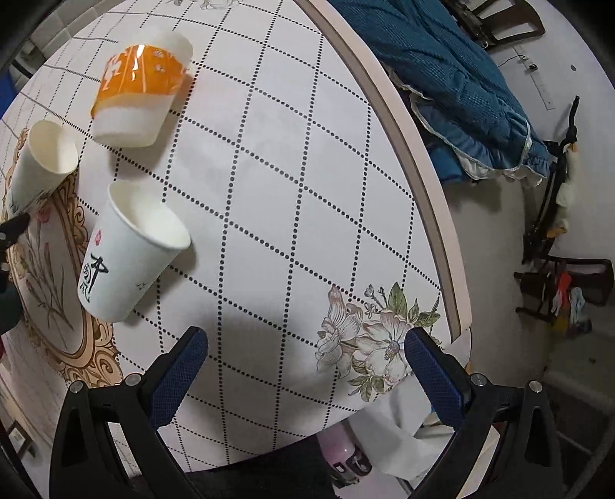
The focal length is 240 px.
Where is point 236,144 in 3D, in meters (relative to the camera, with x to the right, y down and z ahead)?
(-0.057, -0.097, 0.175)

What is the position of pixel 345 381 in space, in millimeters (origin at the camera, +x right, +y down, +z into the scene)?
(43, 127, 225)

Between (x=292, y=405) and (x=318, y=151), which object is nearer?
(x=318, y=151)

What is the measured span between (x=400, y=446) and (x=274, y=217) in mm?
596

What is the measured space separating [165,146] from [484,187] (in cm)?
159.8

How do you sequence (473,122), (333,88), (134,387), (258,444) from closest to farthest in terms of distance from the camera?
(134,387), (333,88), (258,444), (473,122)

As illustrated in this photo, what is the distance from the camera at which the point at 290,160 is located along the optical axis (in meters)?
0.187

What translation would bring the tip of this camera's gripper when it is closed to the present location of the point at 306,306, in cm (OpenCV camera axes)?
(0.0, 0.3, 7.6)

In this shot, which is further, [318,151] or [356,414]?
[356,414]

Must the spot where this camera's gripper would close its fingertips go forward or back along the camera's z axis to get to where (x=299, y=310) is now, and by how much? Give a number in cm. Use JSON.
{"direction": "forward", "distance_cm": 7.5}

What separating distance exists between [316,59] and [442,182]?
854 mm

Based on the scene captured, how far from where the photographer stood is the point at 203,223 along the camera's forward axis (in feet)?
0.585

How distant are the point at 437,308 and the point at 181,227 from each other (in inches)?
10.77

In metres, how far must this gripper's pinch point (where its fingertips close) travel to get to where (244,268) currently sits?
0.085

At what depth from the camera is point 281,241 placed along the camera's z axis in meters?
0.194

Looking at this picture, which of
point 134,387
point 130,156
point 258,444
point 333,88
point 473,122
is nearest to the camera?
point 134,387

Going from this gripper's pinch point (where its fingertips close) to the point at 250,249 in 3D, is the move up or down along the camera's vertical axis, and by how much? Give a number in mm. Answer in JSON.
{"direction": "up", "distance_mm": 46}

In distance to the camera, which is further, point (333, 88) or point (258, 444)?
point (258, 444)

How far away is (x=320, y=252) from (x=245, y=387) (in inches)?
5.86

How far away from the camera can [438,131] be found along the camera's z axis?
0.681 meters

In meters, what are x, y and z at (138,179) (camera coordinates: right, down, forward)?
(-0.144, -0.071, 0.159)

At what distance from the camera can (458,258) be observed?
9.40 inches

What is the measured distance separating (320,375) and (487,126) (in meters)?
0.899

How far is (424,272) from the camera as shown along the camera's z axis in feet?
0.754

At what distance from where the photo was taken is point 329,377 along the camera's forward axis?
221 mm

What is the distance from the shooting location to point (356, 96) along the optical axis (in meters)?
0.191

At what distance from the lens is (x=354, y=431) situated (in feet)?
1.874
